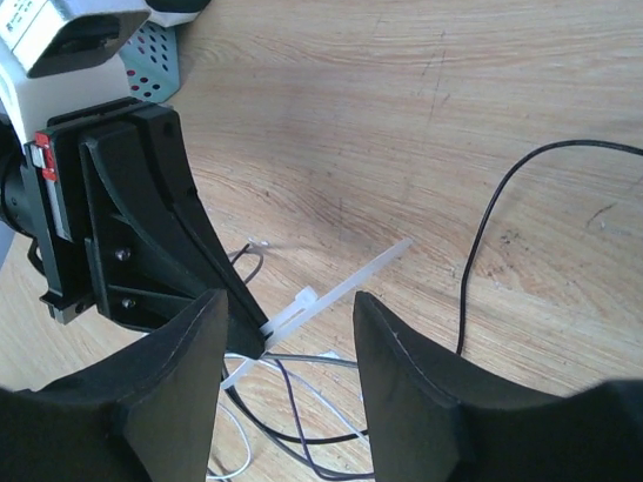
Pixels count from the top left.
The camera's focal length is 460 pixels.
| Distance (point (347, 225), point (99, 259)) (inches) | 6 |
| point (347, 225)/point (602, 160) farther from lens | point (347, 225) |
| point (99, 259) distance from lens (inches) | 8 |
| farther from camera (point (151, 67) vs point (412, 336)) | point (151, 67) |
